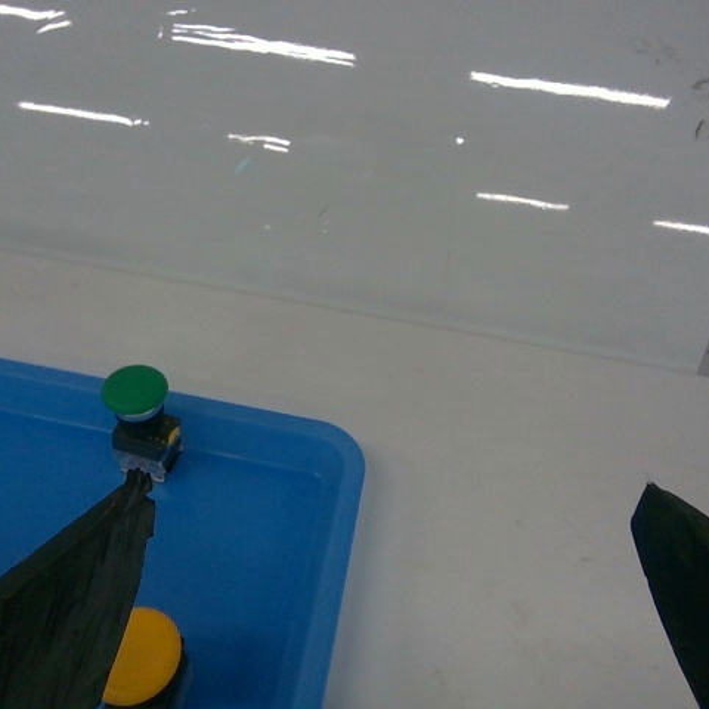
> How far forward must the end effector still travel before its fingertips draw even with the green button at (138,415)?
Around 7.8 inches forward.
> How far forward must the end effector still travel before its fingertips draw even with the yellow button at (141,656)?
Around 2.8 inches forward.
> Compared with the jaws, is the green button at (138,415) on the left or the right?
Confirmed: left.
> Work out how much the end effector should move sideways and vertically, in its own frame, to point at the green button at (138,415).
It's 5.0 inches left and 4.7 inches down in the gripper's frame.
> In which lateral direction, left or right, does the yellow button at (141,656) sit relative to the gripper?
It's left for the yellow button at (141,656).
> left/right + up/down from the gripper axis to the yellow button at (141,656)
Move 3.6 inches left and 6.0 inches down.
